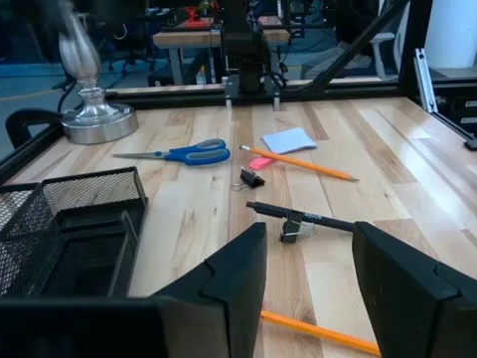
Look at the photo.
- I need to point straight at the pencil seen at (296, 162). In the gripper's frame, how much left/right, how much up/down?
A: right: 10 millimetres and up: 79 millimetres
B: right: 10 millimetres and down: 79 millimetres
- B
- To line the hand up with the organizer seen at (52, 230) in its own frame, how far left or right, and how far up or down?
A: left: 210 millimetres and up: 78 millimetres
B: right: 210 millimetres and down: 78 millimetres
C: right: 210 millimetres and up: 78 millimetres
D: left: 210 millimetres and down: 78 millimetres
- D
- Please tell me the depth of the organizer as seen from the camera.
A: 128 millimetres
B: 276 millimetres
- B
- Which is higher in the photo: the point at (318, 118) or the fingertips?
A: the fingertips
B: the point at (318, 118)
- B
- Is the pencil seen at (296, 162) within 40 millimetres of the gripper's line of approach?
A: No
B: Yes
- A
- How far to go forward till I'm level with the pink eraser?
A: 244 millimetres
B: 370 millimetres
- B
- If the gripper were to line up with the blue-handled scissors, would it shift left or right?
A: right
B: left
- B
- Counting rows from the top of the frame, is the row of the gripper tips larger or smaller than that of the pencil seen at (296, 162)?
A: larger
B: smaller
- A
